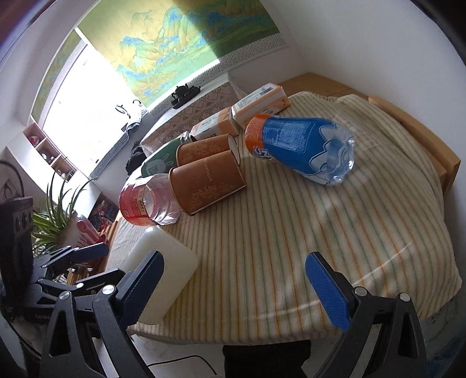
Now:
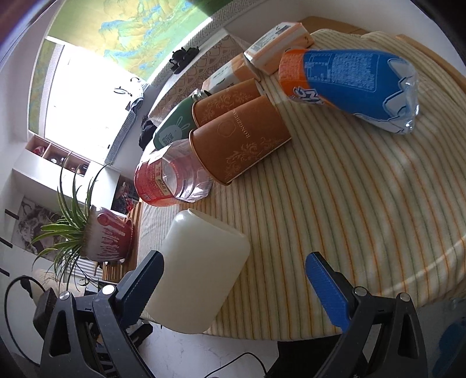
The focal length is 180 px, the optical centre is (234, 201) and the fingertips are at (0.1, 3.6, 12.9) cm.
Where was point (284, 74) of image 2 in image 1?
[248, 134]
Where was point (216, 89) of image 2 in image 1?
[201, 136]
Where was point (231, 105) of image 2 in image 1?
[206, 154]
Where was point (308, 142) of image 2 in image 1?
[258, 189]
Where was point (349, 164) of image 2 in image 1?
[284, 208]
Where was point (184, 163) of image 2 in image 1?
[162, 193]
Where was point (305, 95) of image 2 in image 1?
[261, 153]
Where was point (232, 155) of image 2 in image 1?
[197, 192]
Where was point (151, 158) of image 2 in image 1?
[137, 183]
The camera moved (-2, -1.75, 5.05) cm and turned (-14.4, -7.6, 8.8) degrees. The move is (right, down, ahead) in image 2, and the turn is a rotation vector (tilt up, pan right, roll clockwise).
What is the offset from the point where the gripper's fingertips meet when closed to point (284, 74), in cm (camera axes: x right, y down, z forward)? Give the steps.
In image 1: (248, 134)
Lens distortion: too large to triangulate
Estimated depth ≈ 13.4 cm
Right of the camera ≈ 4.8 cm
Down from the camera ≈ -12.1 cm
Offset = (right, down, depth) - fingertips = (4.8, -12.1, 13.4) - (0.1, 3.6, 12.9) = (4.7, -15.7, 0.5) cm
Between the fingers? no
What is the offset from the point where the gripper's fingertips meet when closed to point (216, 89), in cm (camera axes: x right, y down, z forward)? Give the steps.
In image 1: (201, 136)
Lens distortion: too large to triangulate
Estimated depth ≈ 26.7 cm
Right of the camera ≈ -3.0 cm
Down from the camera ≈ -19.3 cm
Offset = (right, down, depth) - fingertips = (-3.0, -19.3, 26.7) - (0.1, 3.6, 12.9) = (-3.1, -22.9, 13.8) cm
Between the fingers? no
